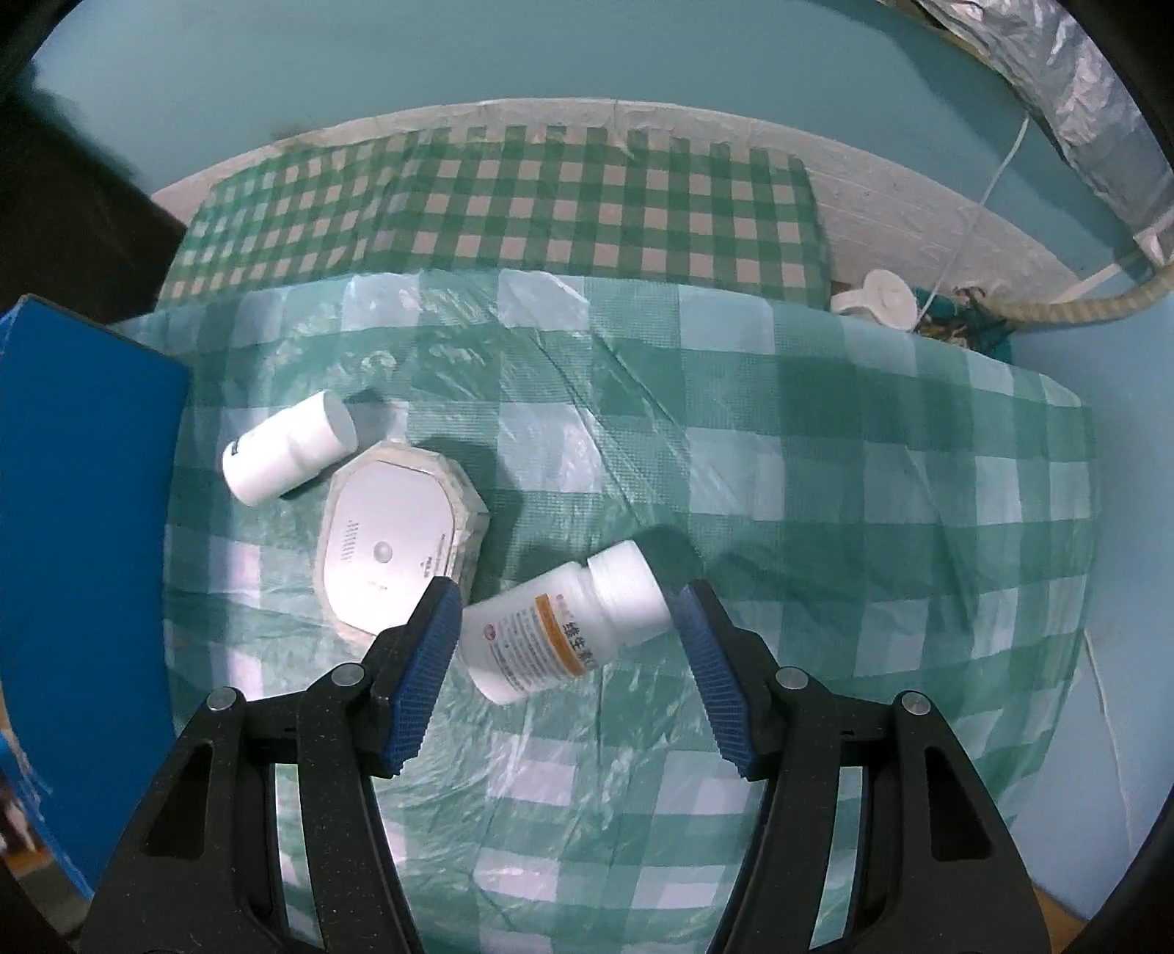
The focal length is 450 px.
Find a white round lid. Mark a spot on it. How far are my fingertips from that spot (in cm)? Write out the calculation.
Where the fingertips would meet: at (572, 599), depth ≈ 12.9 cm
White round lid: at (629, 594), depth ≈ 11.5 cm
Forward = object depth - fingertip depth = 11.5 - 12.9 = -1.4 cm
Right of the fingertips ≈ 1.5 cm
Down from the fingertips ≈ -0.5 cm
Distance = sqrt(forward^2 + right^2 + down^2) = sqrt((-1.4)^2 + 1.5^2 + (-0.5)^2) = 2.1 cm
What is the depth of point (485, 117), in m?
0.52
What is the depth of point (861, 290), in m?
0.59
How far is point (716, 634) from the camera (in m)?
0.09
